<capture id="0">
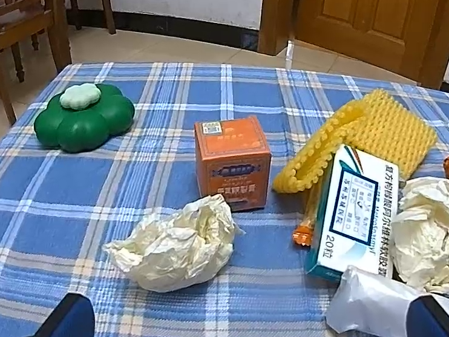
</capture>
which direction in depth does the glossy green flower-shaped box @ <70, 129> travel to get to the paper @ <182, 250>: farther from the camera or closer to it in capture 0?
closer

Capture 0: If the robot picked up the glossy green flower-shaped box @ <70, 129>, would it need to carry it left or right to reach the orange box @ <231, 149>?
right

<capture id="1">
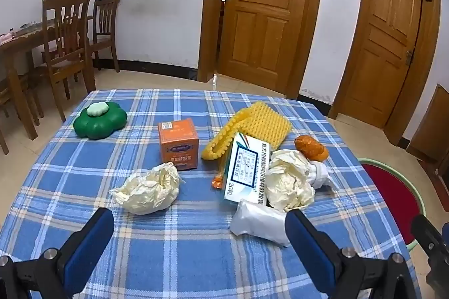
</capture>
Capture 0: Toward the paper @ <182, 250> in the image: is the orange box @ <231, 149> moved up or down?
down

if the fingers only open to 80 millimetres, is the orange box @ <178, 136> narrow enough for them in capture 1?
yes

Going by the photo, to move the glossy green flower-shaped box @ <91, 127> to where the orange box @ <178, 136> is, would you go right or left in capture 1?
right

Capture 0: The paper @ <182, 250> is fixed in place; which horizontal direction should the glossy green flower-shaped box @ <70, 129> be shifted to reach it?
right

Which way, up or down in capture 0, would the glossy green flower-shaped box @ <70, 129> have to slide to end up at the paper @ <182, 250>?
down

